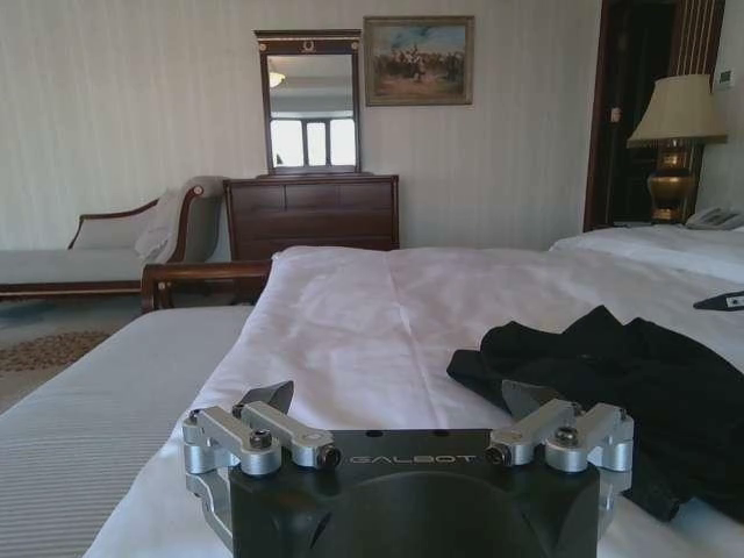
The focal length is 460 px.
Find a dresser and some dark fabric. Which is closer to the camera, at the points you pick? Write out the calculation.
Dresser: pixel (277, 214), depth: about 298.5 cm
Dark fabric: pixel (680, 392), depth: about 46.1 cm
Compare the depths: 46.1 < 298.5
Closer: dark fabric
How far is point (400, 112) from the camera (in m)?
3.354
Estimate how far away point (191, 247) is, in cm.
286.9
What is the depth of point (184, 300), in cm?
316.9
